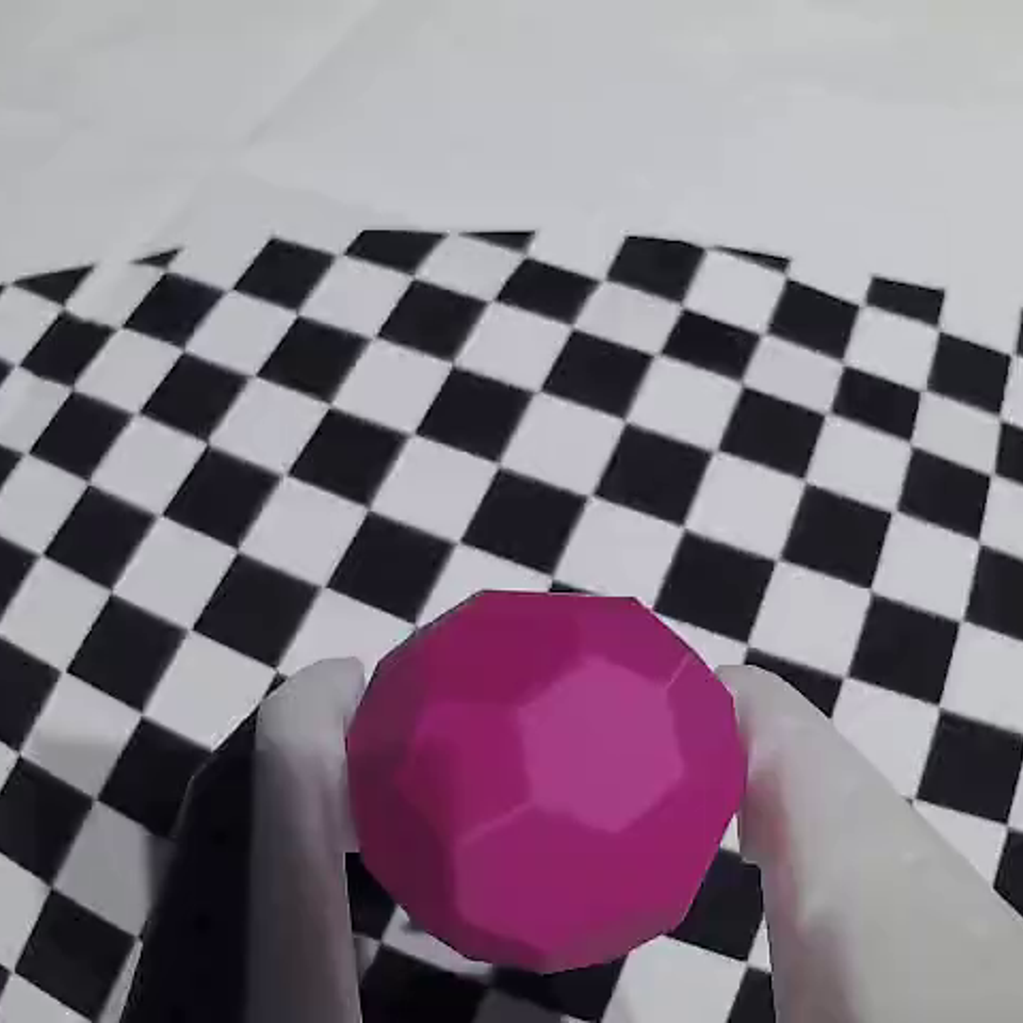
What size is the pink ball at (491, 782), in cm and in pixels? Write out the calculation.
Actual span ≈ 3.5 cm
Opposite edges: (348, 782), (742, 782)
Span in the image = 742 − 348 = 394 px
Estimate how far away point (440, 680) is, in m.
0.099
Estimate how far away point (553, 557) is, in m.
0.231
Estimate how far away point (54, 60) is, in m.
0.319
